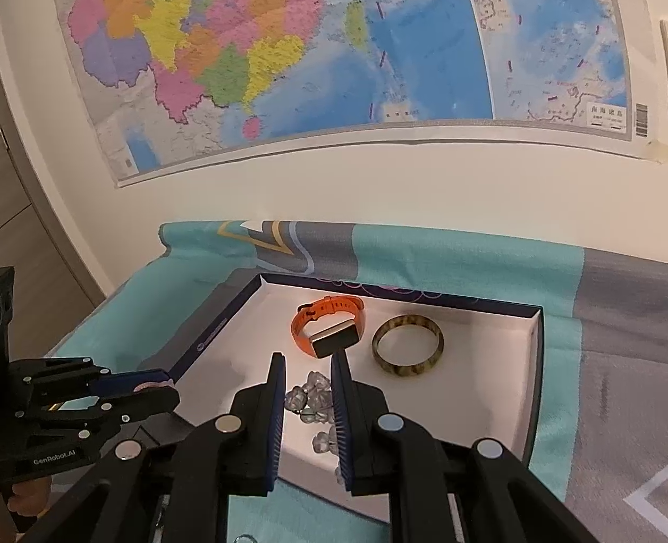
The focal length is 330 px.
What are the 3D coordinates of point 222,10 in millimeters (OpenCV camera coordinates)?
(-119, -303, 270)

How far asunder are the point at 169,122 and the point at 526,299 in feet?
1.775

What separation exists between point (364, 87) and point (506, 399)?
29.5 centimetres

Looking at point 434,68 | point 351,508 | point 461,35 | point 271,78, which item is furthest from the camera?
point 271,78

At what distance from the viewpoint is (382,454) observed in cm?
6.8

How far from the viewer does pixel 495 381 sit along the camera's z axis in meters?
0.220

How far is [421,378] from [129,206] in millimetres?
753

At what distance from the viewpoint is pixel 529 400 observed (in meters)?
0.190

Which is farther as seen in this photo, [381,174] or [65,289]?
[65,289]

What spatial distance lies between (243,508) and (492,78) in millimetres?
388

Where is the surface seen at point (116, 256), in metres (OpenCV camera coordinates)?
(-0.759, -0.061, 0.962)

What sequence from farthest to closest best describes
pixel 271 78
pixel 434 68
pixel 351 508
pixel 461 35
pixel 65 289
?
pixel 65 289, pixel 271 78, pixel 434 68, pixel 461 35, pixel 351 508

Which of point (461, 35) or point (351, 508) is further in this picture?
point (461, 35)

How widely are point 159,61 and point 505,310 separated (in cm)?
53.4

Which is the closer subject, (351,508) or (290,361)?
(351,508)

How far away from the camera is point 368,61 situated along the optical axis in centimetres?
25.8

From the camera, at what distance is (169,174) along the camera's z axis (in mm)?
519

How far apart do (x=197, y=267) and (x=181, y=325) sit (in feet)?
0.489

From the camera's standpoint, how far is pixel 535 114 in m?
0.214

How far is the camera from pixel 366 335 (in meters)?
0.291

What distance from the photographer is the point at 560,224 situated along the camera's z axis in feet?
0.833

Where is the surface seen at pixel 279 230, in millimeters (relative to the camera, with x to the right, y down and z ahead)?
(-72, -55, 428)

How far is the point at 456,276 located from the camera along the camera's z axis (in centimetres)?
32.4
